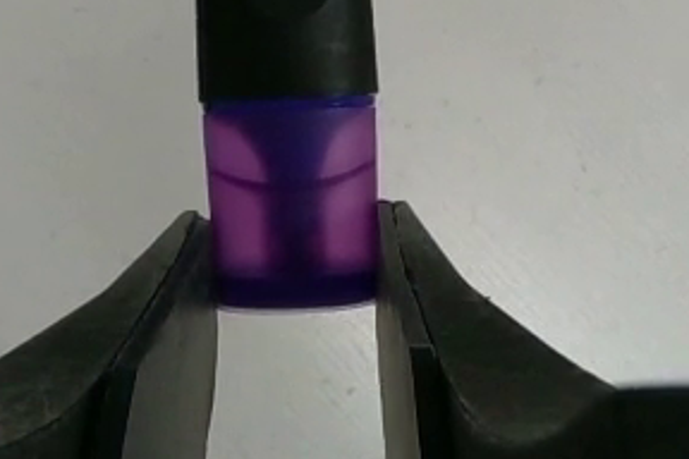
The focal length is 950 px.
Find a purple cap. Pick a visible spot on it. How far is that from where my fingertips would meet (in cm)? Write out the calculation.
Where the fingertips would meet: at (299, 224), depth ≈ 14.9 cm
Purple cap: at (288, 161), depth ≈ 13.8 cm
Ahead = object depth - fingertip depth = 13.8 - 14.9 = -1.1 cm
Right of the fingertips ≈ -0.1 cm
Down from the fingertips ≈ -1.1 cm
Distance = √(ahead² + right² + down²) = √((-1.1)² + (-0.1)² + (-1.1)²) = 1.6 cm
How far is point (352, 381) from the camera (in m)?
0.329
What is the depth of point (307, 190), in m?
0.139
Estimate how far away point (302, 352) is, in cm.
32.8
